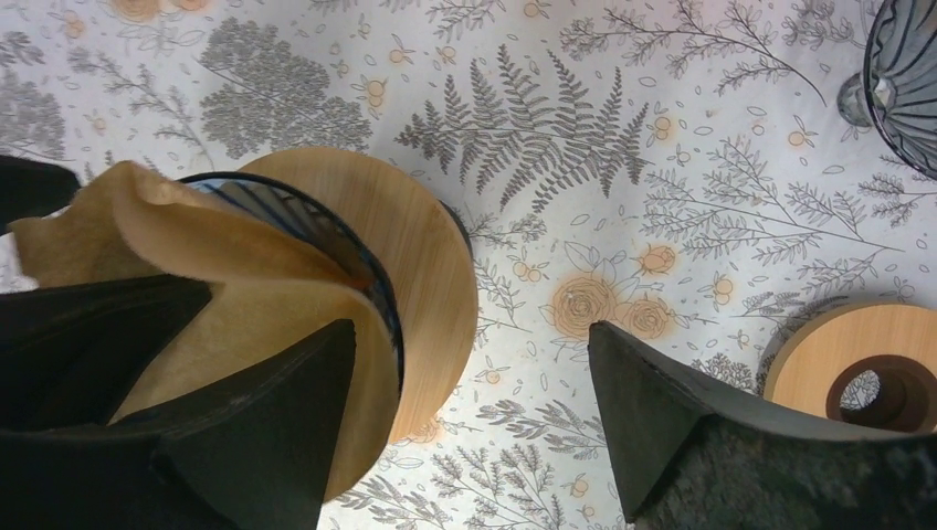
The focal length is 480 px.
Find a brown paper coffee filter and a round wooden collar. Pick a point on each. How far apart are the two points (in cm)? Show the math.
Brown paper coffee filter: pixel (193, 240), depth ≈ 12.2 cm
Round wooden collar: pixel (388, 209), depth ≈ 17.2 cm
Gap across the image ≈ 4.4 cm
Depth gap = 17.2 − 12.2 = 5.0 cm
Straight-line distance = √(gap across the image² + depth gap²) = √(4.4² + 5.0²) = 6.7 cm
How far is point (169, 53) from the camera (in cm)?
32.1
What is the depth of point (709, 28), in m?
0.28
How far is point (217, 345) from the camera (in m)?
0.15
